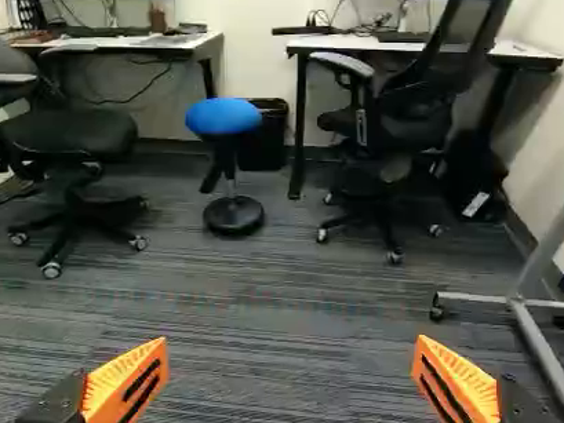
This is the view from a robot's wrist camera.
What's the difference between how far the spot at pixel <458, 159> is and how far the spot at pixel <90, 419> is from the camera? 1.97 m more distance.
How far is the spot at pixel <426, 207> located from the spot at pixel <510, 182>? About 0.43 m apart.
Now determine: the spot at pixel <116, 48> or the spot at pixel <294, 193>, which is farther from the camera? The spot at pixel <294, 193> is farther.
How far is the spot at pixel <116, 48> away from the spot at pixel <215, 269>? About 1.15 m.
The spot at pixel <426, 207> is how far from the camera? It's roughly 1.96 m from the lens.
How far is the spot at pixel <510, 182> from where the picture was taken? Estimated at 1.80 m.
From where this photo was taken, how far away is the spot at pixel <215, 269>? Approximately 1.48 m.
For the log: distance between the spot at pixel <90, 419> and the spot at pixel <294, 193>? Looks like 1.96 m.
